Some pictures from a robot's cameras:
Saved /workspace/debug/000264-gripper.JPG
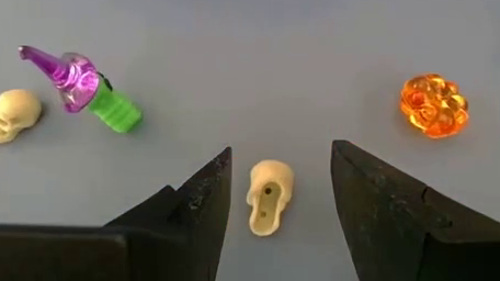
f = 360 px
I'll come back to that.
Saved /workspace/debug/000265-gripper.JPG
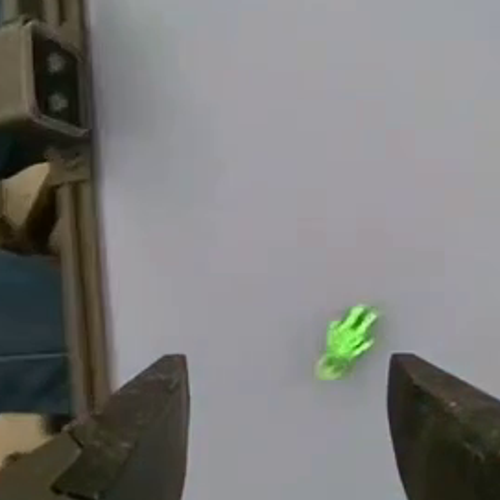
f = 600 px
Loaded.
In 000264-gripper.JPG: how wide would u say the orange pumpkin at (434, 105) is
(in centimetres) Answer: About 2.0cm across.
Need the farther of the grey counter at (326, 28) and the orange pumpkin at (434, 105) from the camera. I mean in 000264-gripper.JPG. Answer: It would be the grey counter.
